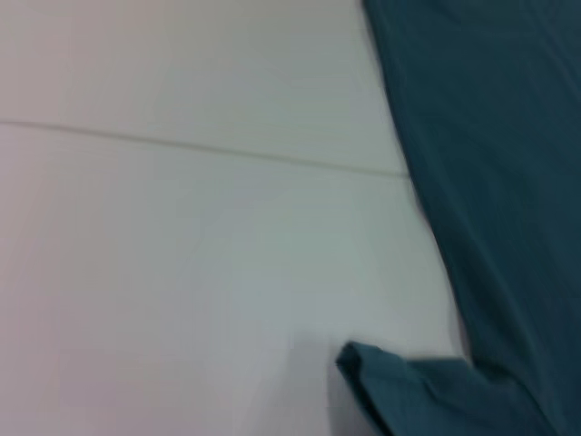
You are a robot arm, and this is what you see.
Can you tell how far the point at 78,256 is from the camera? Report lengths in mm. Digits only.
256
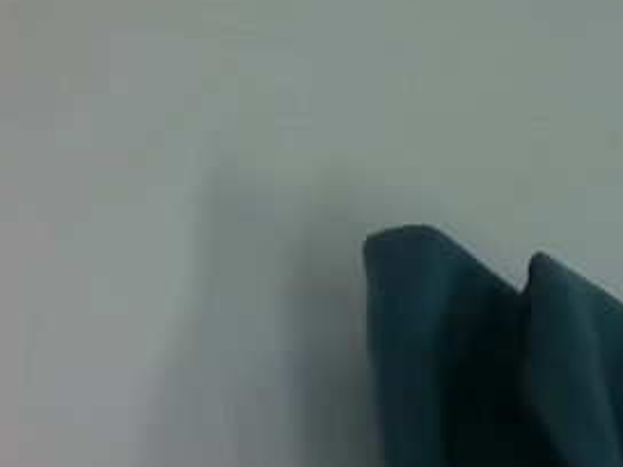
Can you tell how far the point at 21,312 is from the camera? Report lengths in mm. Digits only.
220
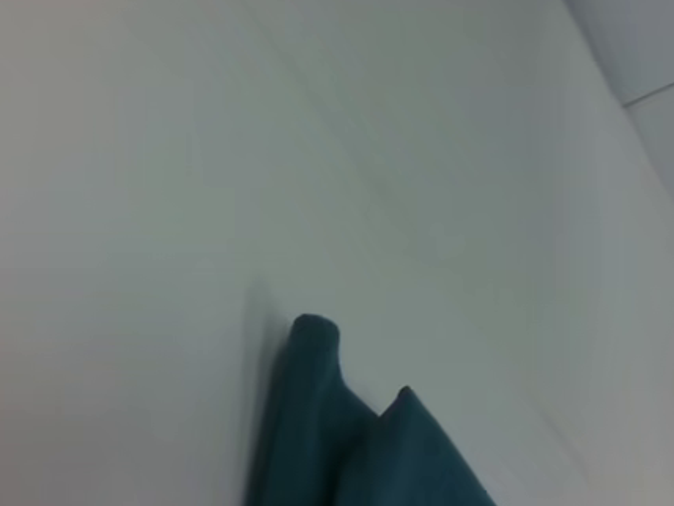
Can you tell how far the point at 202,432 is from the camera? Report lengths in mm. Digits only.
214
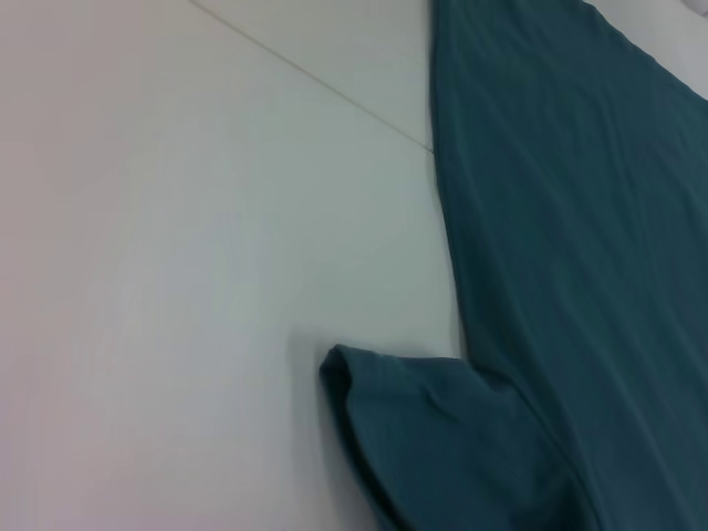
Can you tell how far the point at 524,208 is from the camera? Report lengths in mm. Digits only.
365
